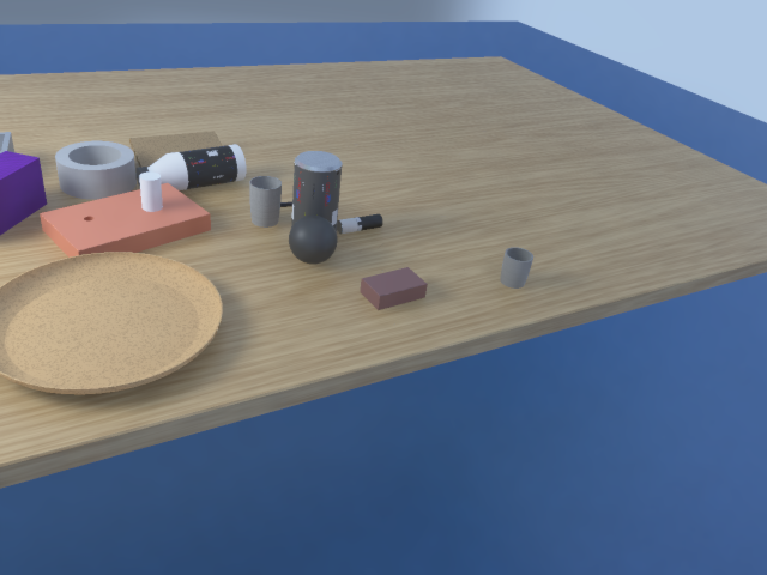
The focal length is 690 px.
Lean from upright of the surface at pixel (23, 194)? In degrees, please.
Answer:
0
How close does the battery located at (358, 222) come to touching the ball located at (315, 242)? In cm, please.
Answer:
6
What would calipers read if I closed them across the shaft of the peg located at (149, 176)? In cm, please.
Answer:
3
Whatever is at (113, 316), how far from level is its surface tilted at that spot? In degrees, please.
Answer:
0
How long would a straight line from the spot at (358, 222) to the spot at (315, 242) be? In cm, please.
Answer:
14
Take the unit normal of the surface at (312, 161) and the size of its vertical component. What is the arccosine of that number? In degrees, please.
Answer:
2
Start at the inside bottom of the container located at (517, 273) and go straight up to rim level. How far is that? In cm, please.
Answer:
4
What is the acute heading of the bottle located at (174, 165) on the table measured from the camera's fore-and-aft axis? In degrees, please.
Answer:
51
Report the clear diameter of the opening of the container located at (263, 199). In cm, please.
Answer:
4
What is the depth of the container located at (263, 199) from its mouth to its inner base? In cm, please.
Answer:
6
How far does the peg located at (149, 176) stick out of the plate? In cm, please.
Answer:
5
